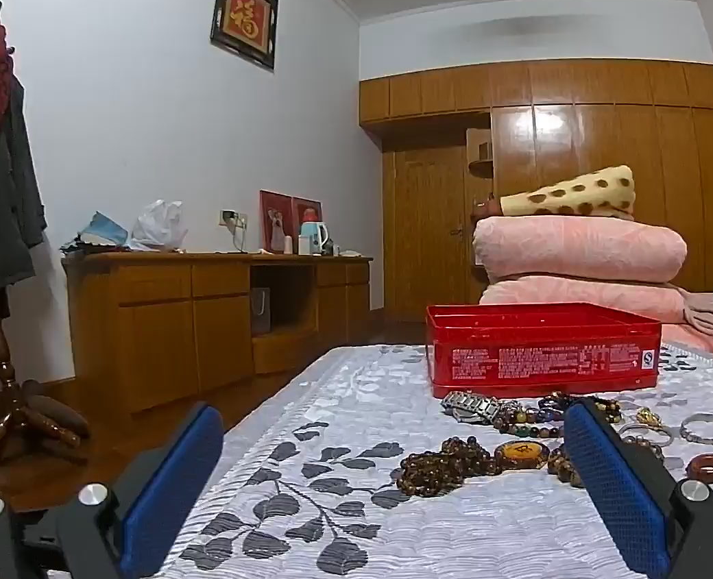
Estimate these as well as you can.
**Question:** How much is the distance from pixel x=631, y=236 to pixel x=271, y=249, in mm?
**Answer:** 2323 mm

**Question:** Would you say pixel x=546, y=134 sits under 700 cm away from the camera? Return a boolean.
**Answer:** true

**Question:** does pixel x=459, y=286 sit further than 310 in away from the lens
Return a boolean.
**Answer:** false

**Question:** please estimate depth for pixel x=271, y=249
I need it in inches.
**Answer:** 113.4 in

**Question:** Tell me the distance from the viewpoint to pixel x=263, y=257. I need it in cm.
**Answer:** 210.3 cm

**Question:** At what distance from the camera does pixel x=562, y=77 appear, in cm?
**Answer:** 308.9 cm

